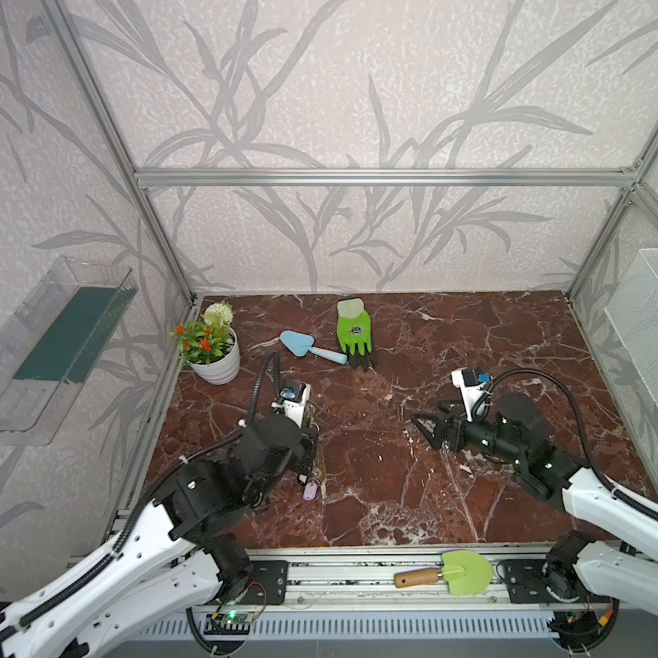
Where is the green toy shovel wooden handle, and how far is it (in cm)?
(468, 566), 76.0 cm
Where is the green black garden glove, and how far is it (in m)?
(354, 321), 1.155 m
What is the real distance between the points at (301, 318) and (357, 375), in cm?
25.5
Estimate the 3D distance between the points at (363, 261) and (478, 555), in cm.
78.9
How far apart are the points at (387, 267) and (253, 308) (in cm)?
42.0
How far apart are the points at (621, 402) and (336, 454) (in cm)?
75.2
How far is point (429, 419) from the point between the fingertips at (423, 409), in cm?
9.1
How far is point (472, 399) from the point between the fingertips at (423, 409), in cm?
11.0
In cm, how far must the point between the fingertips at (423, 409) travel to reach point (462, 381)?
11.3
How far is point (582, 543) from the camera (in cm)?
65.7
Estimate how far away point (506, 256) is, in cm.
117.9
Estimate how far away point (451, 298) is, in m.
1.228
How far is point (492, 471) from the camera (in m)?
0.888
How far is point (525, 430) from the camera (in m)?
0.604
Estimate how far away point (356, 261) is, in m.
1.187
